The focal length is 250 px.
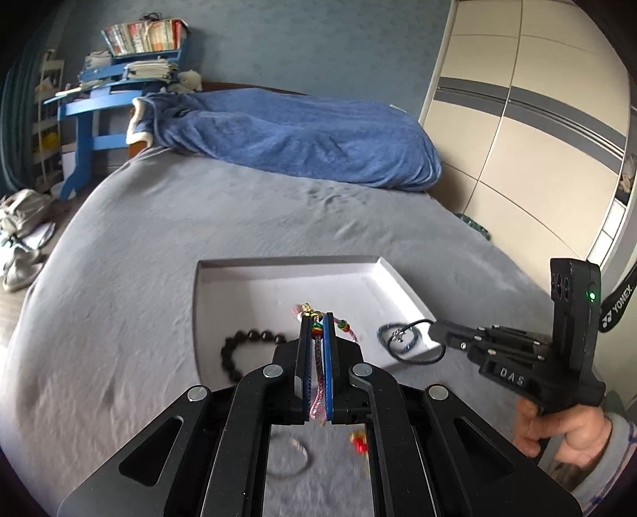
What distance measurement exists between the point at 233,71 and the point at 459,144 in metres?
1.653

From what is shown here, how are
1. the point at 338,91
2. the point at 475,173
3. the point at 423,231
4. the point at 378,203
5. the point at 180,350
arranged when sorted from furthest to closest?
the point at 338,91 > the point at 475,173 > the point at 378,203 > the point at 423,231 > the point at 180,350

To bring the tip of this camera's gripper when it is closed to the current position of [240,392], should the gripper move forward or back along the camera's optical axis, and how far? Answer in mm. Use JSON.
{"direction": "back", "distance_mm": 67}

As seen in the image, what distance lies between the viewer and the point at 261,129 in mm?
850

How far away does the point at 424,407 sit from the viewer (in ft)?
0.198

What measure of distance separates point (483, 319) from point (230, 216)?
550 millimetres

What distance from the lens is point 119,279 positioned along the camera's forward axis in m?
0.254

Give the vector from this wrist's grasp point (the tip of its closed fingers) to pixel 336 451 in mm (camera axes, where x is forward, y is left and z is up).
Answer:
(42, -17, -136)

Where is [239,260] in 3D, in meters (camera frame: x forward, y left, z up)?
(0.313, 0.105, 0.003)

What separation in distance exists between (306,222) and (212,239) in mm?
213

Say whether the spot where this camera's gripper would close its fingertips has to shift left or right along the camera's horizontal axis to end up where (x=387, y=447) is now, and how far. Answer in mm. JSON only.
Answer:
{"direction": "right", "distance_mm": 16}

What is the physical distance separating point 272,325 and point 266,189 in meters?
0.460

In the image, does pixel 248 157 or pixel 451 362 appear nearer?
pixel 451 362

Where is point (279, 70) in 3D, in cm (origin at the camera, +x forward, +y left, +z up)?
(124.8, 25.9, 127.9)

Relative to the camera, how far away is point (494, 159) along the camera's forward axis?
117.4cm

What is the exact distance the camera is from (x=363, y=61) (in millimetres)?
1329

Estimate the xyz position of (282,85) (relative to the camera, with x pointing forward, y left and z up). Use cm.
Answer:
(132.1, 24.2, 118.8)

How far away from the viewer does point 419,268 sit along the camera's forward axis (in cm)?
49.2

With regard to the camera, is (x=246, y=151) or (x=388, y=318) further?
(x=246, y=151)

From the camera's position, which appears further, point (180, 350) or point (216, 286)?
point (216, 286)

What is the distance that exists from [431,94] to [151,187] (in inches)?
85.89

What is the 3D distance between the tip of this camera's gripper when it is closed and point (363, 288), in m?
0.261

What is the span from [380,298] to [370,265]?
0.212ft

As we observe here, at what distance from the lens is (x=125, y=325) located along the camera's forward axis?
0.687ft

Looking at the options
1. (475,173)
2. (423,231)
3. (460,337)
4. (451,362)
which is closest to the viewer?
(460,337)

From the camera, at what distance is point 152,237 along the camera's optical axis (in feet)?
1.149

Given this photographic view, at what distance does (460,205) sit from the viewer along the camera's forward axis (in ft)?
4.844
